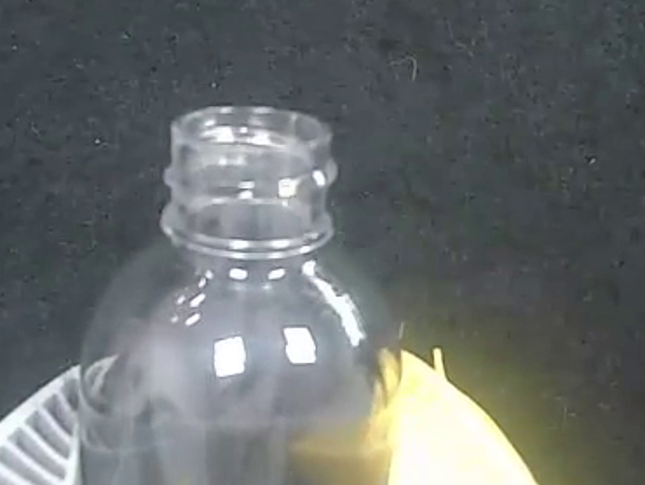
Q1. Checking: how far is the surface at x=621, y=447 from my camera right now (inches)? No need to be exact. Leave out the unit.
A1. 8

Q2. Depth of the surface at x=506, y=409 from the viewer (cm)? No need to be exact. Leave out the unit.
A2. 19

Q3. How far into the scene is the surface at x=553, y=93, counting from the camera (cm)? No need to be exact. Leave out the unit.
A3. 22

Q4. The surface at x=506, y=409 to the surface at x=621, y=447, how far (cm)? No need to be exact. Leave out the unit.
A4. 3

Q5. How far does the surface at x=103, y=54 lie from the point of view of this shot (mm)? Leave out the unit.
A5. 183

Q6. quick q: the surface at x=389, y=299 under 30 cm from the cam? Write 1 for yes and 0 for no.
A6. 1

